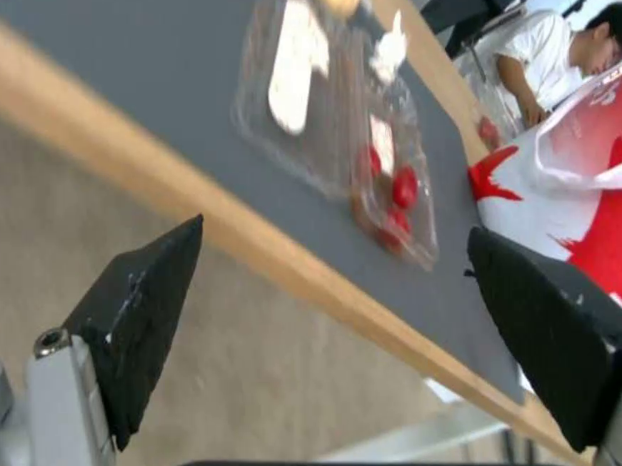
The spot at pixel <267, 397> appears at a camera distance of 37.7in.
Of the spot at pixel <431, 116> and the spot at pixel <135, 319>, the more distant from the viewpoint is the spot at pixel <431, 116>.
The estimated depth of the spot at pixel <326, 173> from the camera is 12.2in.
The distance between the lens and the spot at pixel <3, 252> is 30.8in.
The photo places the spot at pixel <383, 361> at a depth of 50.8in.
